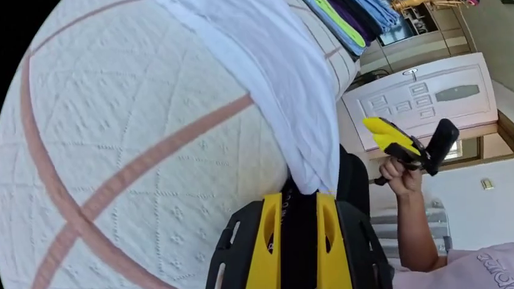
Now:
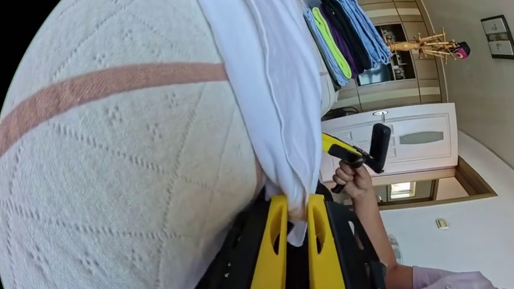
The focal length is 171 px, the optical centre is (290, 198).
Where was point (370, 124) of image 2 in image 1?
[401, 86]
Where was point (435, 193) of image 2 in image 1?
[481, 151]
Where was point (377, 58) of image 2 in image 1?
[386, 22]
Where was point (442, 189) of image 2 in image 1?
[488, 147]
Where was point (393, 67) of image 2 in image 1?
[413, 21]
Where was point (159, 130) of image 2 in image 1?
[225, 148]
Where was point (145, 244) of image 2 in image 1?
[228, 200]
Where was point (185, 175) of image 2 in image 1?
[241, 166]
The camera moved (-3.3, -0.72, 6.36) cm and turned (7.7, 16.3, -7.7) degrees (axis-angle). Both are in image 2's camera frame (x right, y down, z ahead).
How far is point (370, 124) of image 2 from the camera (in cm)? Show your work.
Match in image 1: (401, 86)
Lens distortion: too large to triangulate
Depth by eye ≈ 187.5 cm
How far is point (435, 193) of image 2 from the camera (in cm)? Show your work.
Match in image 1: (481, 151)
Lens distortion: too large to triangulate
Depth by eye ≈ 252.9 cm
